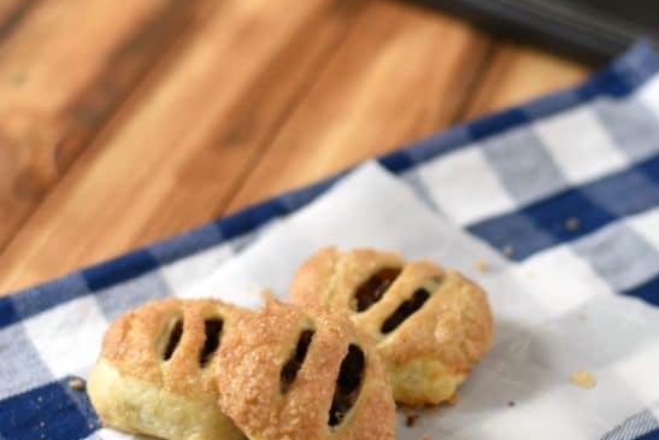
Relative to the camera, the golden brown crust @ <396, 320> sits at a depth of 78.6cm.
